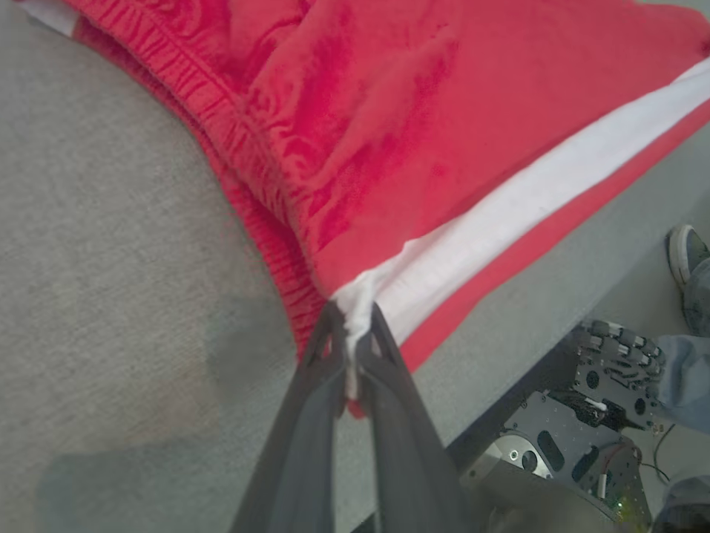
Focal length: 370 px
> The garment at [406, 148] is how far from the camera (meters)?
About 0.17 meters.
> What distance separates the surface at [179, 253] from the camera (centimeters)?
It's roughly 16 centimeters from the lens.
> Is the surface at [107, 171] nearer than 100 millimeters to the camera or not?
nope
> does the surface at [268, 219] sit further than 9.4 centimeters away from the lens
yep
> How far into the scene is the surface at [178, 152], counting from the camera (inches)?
The surface at [178, 152] sits about 6 inches away.
